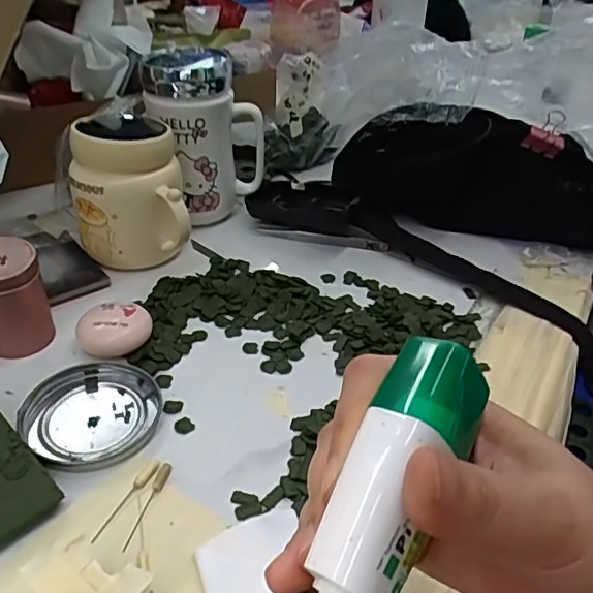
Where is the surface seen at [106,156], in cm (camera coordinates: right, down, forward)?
(-13.8, -10.2, 42.0)

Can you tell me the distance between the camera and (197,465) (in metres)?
0.32

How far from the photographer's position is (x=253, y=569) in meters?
0.27

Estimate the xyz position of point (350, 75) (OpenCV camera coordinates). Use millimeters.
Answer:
(64, -261, 683)

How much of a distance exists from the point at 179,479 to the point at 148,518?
2.6cm

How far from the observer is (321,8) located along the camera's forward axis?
822 mm

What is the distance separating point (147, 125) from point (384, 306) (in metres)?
0.24

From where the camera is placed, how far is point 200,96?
0.48m

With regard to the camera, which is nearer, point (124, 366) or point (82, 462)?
point (82, 462)

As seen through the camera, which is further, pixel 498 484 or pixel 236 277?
pixel 236 277

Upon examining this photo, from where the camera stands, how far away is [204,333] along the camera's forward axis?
0.41 m

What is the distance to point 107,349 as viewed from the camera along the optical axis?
0.38 meters

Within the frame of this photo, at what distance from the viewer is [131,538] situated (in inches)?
11.27

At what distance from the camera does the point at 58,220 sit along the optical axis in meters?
0.53

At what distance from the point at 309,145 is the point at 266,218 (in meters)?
0.14

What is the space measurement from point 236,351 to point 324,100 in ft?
1.37

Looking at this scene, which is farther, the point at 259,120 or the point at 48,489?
the point at 259,120

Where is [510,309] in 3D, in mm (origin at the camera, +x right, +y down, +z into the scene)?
(168, 10, 451)

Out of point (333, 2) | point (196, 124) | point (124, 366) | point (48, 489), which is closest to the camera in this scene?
point (48, 489)

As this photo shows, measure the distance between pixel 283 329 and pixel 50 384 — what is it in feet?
0.53

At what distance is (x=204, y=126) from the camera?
1.568ft

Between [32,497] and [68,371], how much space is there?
9.8 cm

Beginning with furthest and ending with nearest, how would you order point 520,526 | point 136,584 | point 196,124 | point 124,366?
point 196,124 > point 124,366 > point 136,584 > point 520,526
